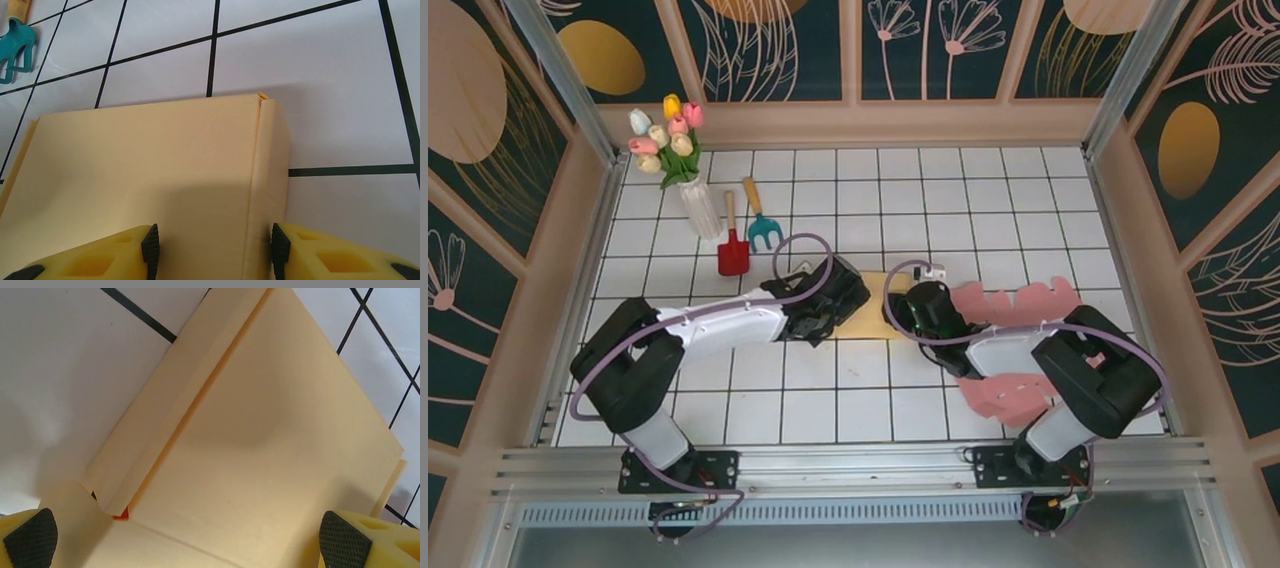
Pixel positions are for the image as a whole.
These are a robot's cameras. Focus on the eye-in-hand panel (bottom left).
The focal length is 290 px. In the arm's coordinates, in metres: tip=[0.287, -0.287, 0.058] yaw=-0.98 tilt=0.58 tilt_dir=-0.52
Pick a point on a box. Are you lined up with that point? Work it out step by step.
Box: at (259, 423)
Where the gripper would land: (176, 512)
Gap right in the picture ~ 0.037 m
Gap up in the picture ~ 0.027 m
Picture right, in the arm's axes = (cos(yaw), sin(yaw)) = (cos(-0.98), sin(-0.98)) = (0.557, -0.830)
Picture up, in the arm's axes = (-sin(yaw), cos(yaw)) = (0.830, 0.557)
Move = gap right * picture right + gap up * picture up = 0.037 * (0.557, -0.830) + 0.027 * (0.830, 0.557) = (0.043, -0.016) m
New position = tip + move = (0.287, -0.287) + (0.043, -0.016) = (0.330, -0.303) m
Length of the move = sqrt(0.043**2 + (-0.016)**2) = 0.046 m
Lined up (within 0.02 m)? 0.046 >= 0.02, so no
